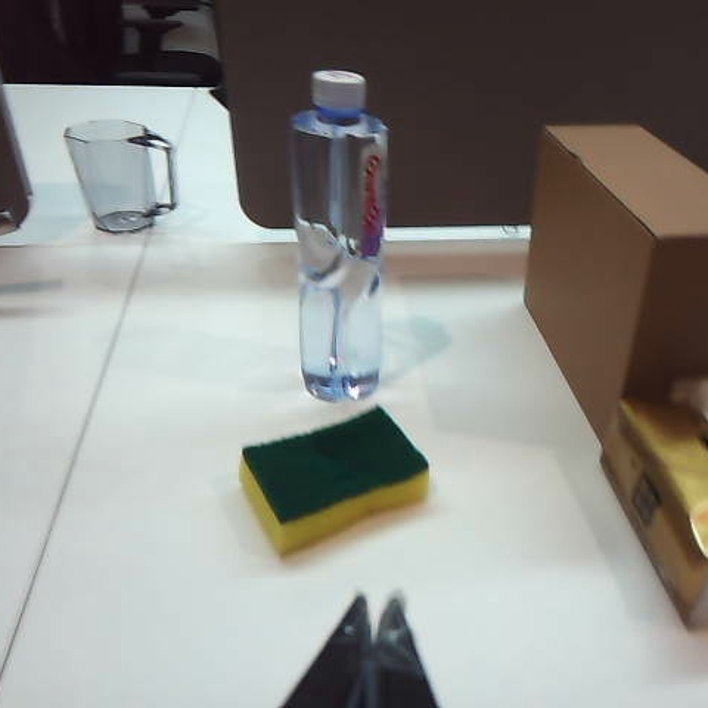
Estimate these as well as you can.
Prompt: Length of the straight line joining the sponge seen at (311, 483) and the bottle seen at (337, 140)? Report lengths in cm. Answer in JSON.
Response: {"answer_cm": 21}

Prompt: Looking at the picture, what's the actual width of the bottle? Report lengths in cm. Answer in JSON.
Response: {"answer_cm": 6}

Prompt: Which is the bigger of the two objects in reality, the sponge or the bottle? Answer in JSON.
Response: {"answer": "bottle"}

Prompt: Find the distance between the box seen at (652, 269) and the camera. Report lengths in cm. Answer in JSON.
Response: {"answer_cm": 41}

